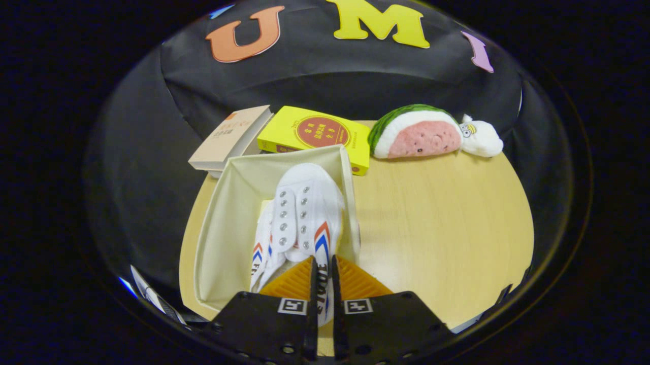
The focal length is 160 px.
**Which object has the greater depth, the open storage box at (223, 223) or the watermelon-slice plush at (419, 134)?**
The watermelon-slice plush.

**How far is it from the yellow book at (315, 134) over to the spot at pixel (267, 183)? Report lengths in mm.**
About 182 millimetres.

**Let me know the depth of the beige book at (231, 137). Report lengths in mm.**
About 343 millimetres.

